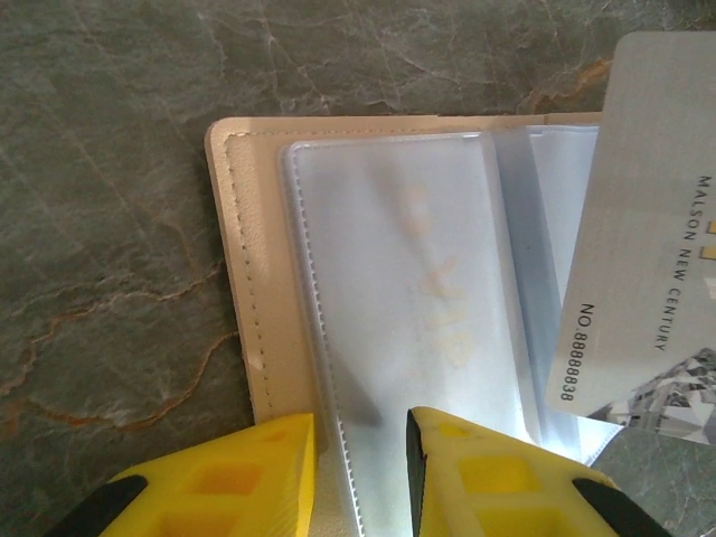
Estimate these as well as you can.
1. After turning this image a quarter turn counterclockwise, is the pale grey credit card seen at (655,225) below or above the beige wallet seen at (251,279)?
Above.
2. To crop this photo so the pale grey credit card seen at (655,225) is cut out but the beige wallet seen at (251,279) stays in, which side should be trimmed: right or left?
Right.
